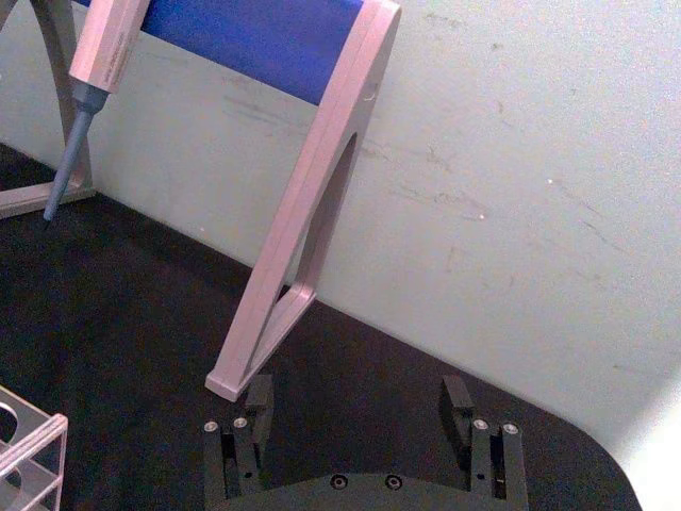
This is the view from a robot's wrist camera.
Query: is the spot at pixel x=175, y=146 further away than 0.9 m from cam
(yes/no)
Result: no
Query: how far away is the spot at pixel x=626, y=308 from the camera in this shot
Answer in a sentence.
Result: It's about 0.375 m away.
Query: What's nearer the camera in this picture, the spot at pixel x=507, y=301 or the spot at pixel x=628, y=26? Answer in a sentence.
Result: I'd say the spot at pixel x=628, y=26.
